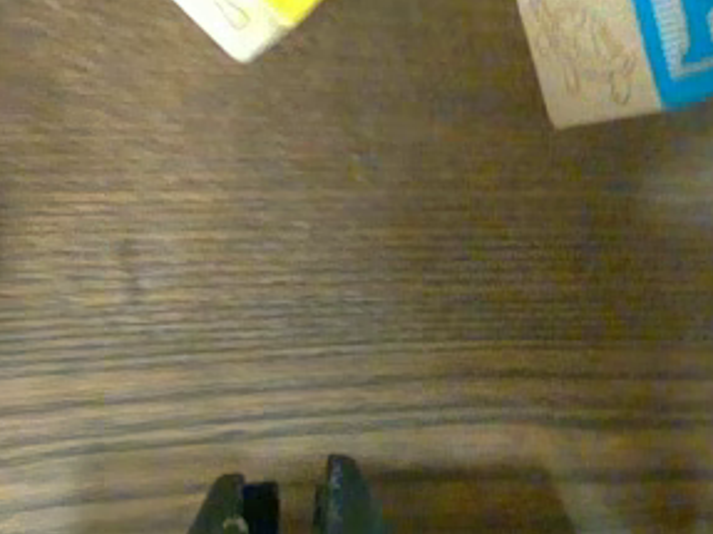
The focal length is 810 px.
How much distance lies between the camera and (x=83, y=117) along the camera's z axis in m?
0.138

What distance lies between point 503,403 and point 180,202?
3.09 inches

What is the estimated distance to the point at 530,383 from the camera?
0.174 metres

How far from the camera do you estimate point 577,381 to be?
0.178 m

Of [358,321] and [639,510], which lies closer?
[358,321]

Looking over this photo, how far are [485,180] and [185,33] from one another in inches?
2.64

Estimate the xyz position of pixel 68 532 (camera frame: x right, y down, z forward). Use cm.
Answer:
(-5.1, 4.7, 14.0)

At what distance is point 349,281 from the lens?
6.22 inches

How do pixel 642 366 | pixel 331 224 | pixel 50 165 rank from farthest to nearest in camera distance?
pixel 642 366 → pixel 331 224 → pixel 50 165

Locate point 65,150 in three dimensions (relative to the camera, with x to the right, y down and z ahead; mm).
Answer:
(-51, -21, 137)

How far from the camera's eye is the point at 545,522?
0.177 metres

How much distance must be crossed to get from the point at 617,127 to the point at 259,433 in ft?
0.329

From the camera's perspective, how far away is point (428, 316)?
165 mm

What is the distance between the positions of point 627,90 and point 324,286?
66 mm

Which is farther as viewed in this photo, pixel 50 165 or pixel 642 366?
pixel 642 366

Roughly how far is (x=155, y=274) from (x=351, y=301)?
39 millimetres

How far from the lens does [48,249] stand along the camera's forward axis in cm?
13.6

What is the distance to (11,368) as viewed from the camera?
0.135m

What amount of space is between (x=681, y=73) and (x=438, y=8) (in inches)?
1.85

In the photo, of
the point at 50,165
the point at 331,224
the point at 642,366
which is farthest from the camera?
the point at 642,366

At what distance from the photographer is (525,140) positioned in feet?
0.562

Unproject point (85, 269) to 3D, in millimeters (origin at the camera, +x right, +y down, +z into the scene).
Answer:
(-48, 0, 139)
